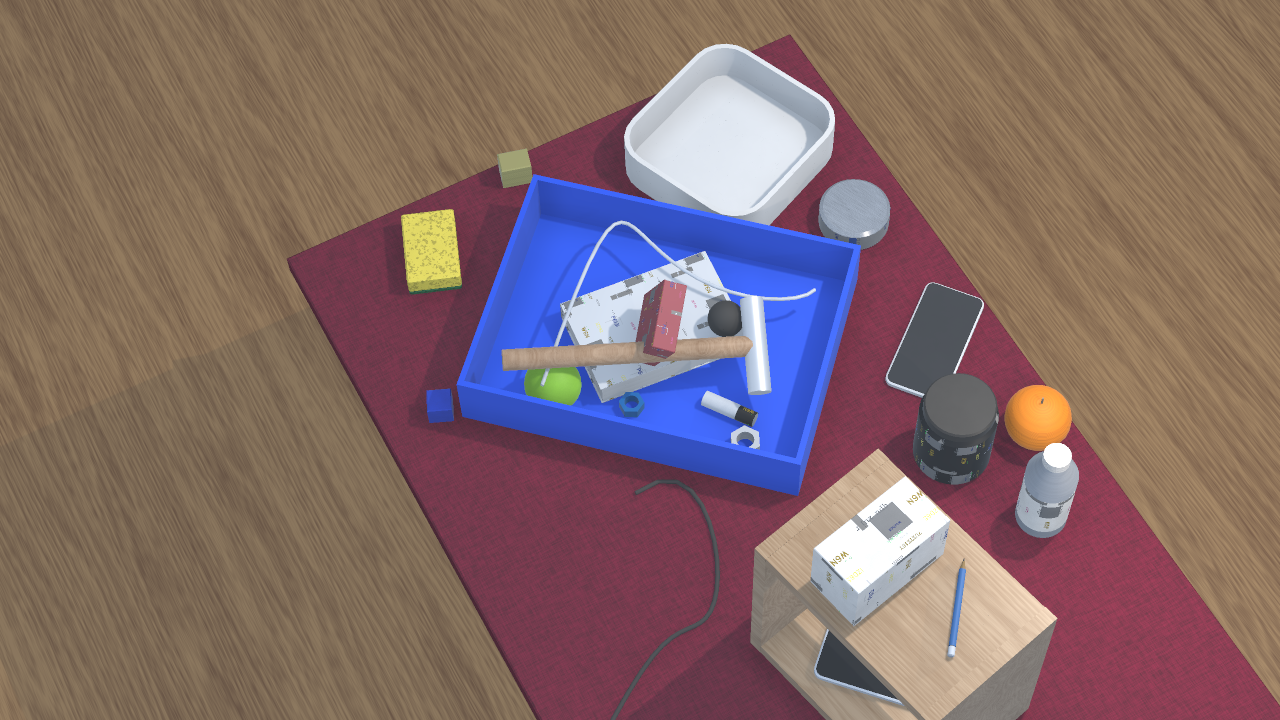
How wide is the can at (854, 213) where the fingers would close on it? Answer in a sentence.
I'd say 0.08 meters.
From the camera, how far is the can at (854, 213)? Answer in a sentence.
Its depth is about 2.77 meters.
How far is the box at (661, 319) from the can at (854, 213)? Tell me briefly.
Best guess: 0.32 meters.
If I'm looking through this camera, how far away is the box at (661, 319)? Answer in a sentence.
The camera is 2.60 meters from the box at (661, 319).
